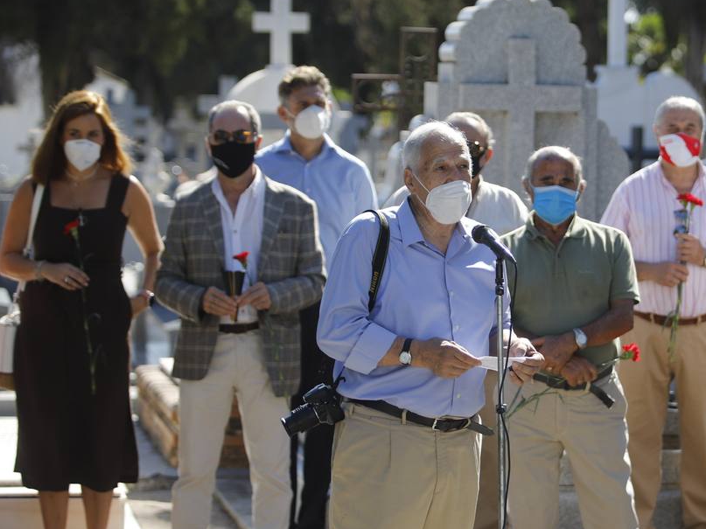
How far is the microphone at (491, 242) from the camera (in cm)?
479.3
